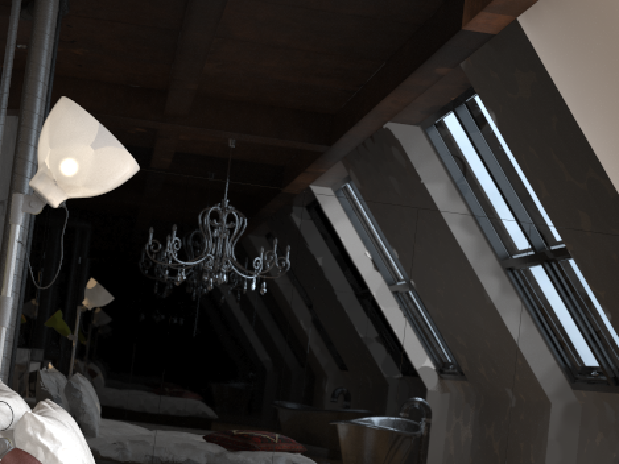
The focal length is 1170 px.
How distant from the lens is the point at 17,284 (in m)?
6.09

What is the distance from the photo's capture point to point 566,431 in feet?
22.2

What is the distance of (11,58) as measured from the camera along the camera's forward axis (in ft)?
17.9

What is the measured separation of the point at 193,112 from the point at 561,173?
215cm

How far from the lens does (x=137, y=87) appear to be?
653 centimetres

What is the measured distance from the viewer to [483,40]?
6.91 m

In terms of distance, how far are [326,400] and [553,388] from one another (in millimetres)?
1313

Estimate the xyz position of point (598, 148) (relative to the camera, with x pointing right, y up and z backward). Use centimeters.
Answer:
(165, 48, -689)

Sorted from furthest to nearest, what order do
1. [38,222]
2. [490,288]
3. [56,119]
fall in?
[490,288] → [38,222] → [56,119]

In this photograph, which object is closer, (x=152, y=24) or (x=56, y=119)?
(x=56, y=119)

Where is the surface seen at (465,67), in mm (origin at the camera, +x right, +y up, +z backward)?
(888, 941, -6875)

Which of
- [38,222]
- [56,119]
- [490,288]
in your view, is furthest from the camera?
[490,288]

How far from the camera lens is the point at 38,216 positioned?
6.36m

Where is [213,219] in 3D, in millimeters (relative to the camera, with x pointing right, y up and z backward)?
(-540, 70, -6532)

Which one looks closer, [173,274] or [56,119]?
[56,119]

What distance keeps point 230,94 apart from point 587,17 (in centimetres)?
195

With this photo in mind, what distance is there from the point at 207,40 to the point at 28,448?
376 cm

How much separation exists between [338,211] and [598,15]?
5.61 ft

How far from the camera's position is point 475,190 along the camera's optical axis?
681cm

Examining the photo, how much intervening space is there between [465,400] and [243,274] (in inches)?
56.8

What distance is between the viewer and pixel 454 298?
6725mm

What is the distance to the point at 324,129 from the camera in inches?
264
